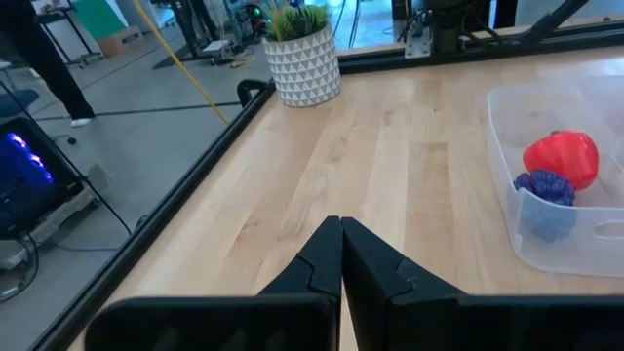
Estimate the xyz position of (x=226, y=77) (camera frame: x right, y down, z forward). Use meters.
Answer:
(-1.003, -1.153, 3.600)

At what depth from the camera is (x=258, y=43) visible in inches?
174.65

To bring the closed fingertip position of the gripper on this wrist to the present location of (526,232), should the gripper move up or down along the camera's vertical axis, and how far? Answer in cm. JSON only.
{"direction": "down", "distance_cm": 2.4}

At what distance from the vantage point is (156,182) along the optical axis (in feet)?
7.06

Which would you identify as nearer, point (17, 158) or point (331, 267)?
point (331, 267)

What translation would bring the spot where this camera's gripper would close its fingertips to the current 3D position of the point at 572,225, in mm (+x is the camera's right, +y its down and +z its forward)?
(172, 14, 111)

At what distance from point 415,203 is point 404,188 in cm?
2.8

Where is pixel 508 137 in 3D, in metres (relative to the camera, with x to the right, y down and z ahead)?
(0.251, -0.052, 0.406)

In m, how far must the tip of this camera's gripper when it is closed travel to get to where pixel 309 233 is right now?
0.25

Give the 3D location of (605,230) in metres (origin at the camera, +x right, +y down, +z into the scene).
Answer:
(0.203, 0.036, 0.217)

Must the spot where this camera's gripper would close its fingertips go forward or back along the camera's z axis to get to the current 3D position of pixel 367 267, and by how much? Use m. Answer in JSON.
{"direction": "back", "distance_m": 0.037}

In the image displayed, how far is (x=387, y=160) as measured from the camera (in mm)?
423

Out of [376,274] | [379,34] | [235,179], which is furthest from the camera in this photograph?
[379,34]

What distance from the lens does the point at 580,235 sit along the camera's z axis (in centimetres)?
22.5

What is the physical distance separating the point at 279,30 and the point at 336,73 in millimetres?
131

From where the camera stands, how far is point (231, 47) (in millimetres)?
4264

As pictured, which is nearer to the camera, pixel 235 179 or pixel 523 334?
pixel 523 334

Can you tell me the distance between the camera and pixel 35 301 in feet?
4.93

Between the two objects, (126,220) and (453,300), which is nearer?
(453,300)

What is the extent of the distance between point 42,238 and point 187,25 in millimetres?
3348

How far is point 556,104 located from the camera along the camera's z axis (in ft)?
1.44

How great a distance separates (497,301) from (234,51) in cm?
467.8

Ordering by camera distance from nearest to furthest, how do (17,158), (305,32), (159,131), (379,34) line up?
(305,32), (17,158), (159,131), (379,34)

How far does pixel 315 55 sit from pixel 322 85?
0.06m

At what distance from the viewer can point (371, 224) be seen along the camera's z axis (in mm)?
343

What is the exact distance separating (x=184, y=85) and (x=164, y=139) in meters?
1.30

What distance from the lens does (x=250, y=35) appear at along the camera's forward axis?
4.60m
